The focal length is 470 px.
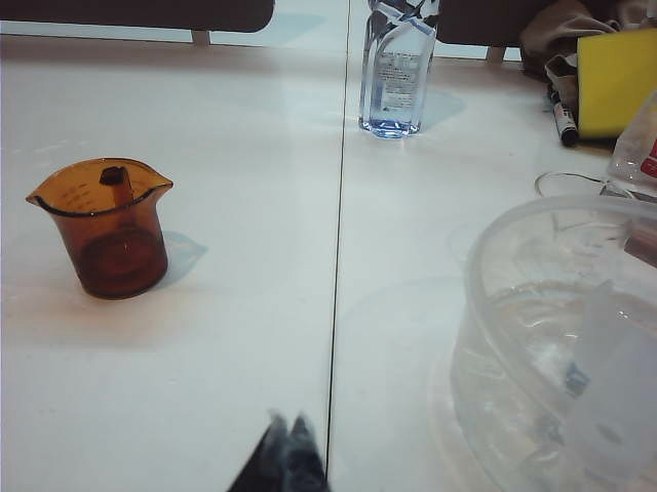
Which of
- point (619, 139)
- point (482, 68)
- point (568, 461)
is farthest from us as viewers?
point (482, 68)

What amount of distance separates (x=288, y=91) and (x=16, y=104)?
274mm

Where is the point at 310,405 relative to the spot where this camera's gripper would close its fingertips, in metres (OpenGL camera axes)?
(-0.002, -0.039, -0.126)

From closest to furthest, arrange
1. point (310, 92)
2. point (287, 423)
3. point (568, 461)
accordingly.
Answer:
point (568, 461)
point (287, 423)
point (310, 92)

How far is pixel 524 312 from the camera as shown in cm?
26.7

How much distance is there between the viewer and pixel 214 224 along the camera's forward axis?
1.073 ft

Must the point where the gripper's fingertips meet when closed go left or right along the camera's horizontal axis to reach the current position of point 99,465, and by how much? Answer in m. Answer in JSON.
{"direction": "left", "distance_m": 0.090}

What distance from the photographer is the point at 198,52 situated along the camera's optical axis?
603 mm

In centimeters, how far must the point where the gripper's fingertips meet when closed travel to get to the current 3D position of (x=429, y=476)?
12.9

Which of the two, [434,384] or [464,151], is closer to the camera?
[434,384]

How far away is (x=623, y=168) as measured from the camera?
34.6cm

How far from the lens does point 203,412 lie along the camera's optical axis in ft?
0.713

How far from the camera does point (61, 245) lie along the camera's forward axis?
30.5 cm

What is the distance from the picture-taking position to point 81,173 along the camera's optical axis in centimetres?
26.6

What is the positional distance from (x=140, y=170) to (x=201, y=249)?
0.205 ft

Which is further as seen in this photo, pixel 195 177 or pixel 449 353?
pixel 195 177

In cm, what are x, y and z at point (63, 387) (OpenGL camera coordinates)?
(-13.0, -6.9, -22.4)

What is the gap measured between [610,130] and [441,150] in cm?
14.8

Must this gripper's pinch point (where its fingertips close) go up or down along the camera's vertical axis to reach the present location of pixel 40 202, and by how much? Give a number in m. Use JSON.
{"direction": "up", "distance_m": 0.058}

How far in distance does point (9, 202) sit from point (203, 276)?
6.72 inches

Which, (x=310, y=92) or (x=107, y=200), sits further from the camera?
(x=310, y=92)

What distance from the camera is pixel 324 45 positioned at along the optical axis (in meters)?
0.644

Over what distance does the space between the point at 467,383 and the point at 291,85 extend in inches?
15.99

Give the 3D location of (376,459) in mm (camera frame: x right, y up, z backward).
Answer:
(18, -93, -203)

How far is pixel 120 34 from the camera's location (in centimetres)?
65.2

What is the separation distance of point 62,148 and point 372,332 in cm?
32.0

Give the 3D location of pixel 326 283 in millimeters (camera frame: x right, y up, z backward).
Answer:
(-5, -24, -286)
